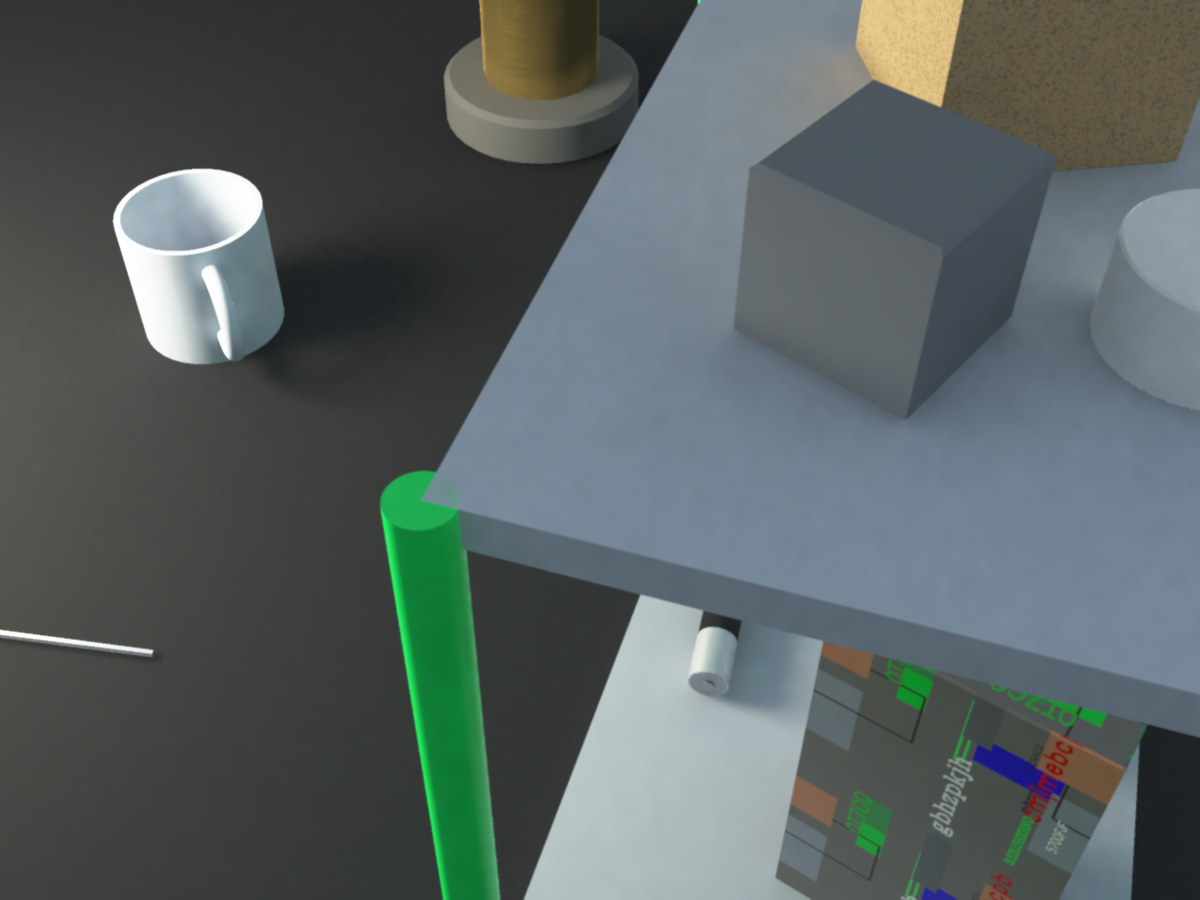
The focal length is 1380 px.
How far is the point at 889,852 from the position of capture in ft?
1.620

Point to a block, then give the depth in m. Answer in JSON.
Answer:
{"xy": [888, 243], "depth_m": 0.310}

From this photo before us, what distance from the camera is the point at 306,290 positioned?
0.836 meters

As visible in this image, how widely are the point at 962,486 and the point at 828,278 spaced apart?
58 millimetres

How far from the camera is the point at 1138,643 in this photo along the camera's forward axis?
29.2 cm

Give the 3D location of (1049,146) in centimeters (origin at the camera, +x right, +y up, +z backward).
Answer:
(13.3, 9.0, -40.7)

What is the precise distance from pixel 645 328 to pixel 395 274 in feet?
1.672

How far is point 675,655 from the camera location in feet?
2.072

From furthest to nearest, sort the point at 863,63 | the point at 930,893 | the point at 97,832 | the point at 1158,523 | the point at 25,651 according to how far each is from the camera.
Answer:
the point at 25,651 > the point at 97,832 > the point at 930,893 > the point at 863,63 > the point at 1158,523

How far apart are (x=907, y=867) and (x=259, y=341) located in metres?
0.481

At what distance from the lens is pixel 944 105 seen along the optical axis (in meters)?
0.392

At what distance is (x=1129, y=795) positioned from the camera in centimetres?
58.2

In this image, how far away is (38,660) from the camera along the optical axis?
2.114 feet

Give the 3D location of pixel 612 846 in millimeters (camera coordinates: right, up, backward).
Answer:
(5, -162, -564)

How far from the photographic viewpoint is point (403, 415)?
2.496ft

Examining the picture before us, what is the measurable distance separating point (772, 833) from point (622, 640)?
0.125 m

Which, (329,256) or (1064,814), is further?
(329,256)

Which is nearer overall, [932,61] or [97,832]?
[932,61]
